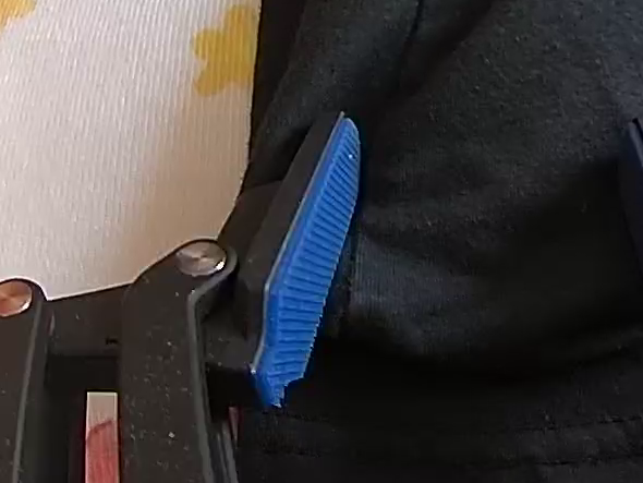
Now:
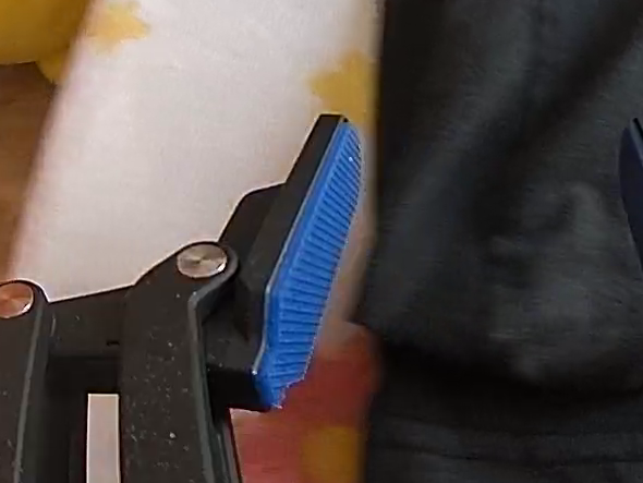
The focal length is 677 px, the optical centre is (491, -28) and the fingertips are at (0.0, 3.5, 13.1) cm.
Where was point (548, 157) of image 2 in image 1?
[438, 102]
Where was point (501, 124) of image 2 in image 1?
[385, 66]
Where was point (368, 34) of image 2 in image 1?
out of view
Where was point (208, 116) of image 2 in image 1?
[90, 88]
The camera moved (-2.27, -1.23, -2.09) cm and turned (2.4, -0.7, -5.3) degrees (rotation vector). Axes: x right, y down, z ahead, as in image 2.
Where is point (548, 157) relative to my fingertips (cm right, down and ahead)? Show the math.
Same point in image 1: (438, 102)
Lens distortion: small
With the camera's turn undone = (438, 102) rotated by (-2.4, 0.7, 5.3) degrees = (433, 126)
Disparity in x = 433 - 548 = -115 px
Pixels from centre = 433 - 491 = -58 px
Depth = (focal length * move right - pixels from centre * move ahead) / disparity = (677 * (-2.27) - (-58) * (-2.09)) / (-115) = (-1536.79 - 121.22) / (-115) = -1658.01 / (-115) = 14.4 cm
Right of the camera = (x - centre x) * depth / focal length = (548 - 491) * 14.4 / 677 = 1.2 cm
Down from the camera = (y - centre y) * depth / focal length = (157 - (-28)) * 14.4 / 677 = 3.9 cm
Offset = (right, down, depth) - fingertips = (1.2, 3.9, 14.4) - (0.0, 3.5, 13.1) = (1.2, 0.4, 1.3) cm
Between the fingers? maybe
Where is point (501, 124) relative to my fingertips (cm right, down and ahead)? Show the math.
Same point in image 1: (385, 66)
Lens distortion: small
With the camera's turn undone = (385, 66) rotated by (-2.4, 0.7, 5.3) degrees = (383, 85)
Disparity in x = 383 - 501 = -118 px
Pixels from centre = 383 - 491 = -108 px
Depth = (focal length * move right - pixels from centre * move ahead) / disparity = (677 * (-2.27) - (-108) * (-2.09)) / (-118) = (-1536.79 - 225.72) / (-118) = -1762.51 / (-118) = 14.9 cm
Right of the camera = (x - centre x) * depth / focal length = (501 - 491) * 14.9 / 677 = 0.2 cm
Down from the camera = (y - centre y) * depth / focal length = (124 - (-28)) * 14.9 / 677 = 3.3 cm
Offset = (right, down, depth) - fingertips = (0.2, 3.3, 14.9) - (0.0, 3.5, 13.1) = (0.2, -0.2, 1.8) cm
Between the fingers? no
